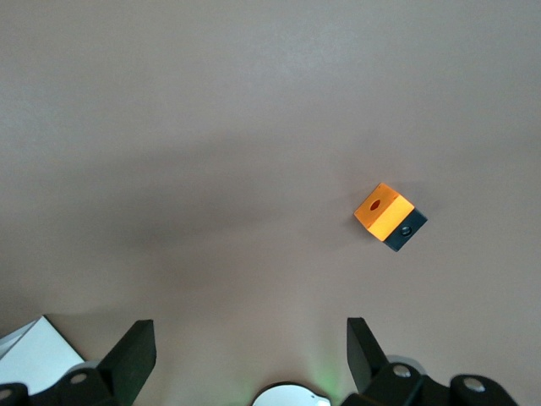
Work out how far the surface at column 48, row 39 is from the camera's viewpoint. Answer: The surface at column 48, row 39 sits about 457 mm away.
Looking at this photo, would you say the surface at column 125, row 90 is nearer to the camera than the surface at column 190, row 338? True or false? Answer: true
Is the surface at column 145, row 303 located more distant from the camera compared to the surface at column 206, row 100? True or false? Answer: true
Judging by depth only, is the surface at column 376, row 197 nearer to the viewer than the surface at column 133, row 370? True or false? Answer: false
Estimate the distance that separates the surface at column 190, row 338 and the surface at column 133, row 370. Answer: I get 551 mm.
